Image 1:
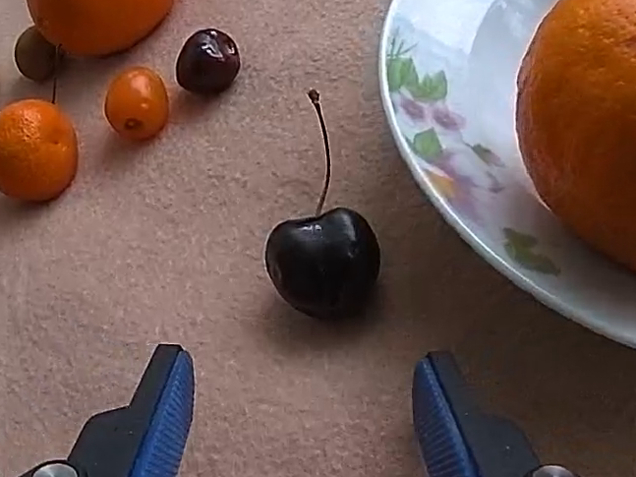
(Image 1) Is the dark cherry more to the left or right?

left

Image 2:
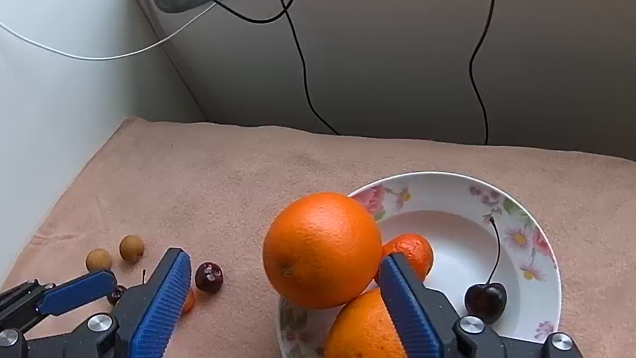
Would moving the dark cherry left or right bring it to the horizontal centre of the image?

left

